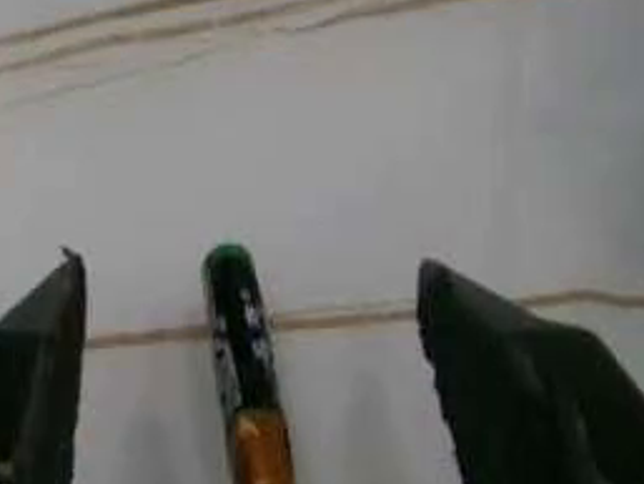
> Please determine how far apart the spot at pixel (93, 362) and the small battery @ (249, 389) are.
0.036 meters.
> What's the z-distance of the small battery @ (249, 389) from the camera?
0.135 meters.
> When you look at this picture and think about how far things are from the camera, which would you say is nearer, the spot at pixel (590, 38) or the spot at pixel (489, 470)?
The spot at pixel (489, 470).
> I need to know if the spot at pixel (459, 94) is closer than 0.46 meters to the camera. (yes/no)
Yes.
> What's the camera's distance to the spot at pixel (93, 362)?
0.152 meters.
> Looking at this photo, what's the depth of the spot at pixel (545, 8)?
0.215 meters.
> Give me the direct distance from the spot at pixel (459, 94) to the spot at pixel (489, 470).
0.093 meters.
> depth from camera for the spot at pixel (96, 201)
0.175 meters.
